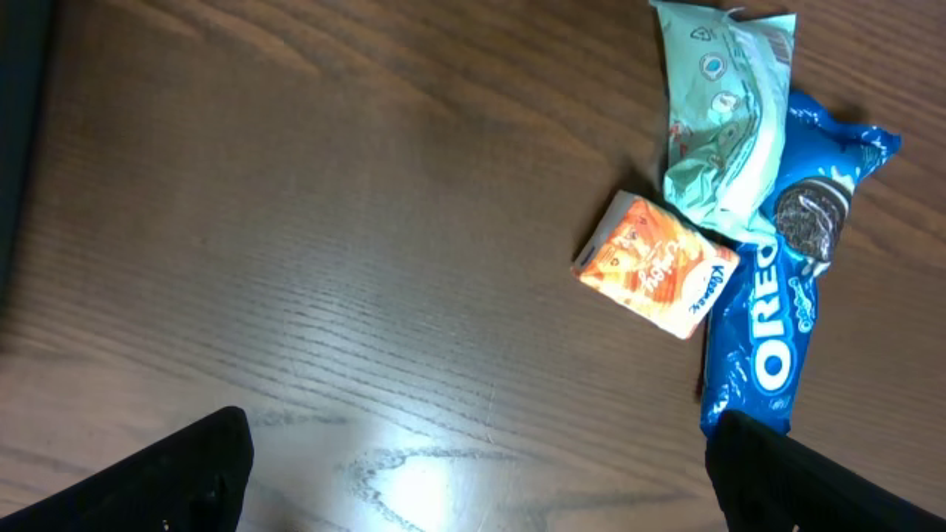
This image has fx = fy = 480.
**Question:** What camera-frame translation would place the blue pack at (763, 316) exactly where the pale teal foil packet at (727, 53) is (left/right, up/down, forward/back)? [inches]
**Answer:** left: 1.4 inches, up: 5.1 inches, back: 1.3 inches

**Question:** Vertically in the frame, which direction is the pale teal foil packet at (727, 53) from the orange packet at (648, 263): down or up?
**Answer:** up

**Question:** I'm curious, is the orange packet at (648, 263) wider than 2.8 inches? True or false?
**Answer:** false

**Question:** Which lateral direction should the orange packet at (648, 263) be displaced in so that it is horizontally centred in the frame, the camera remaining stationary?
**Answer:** left

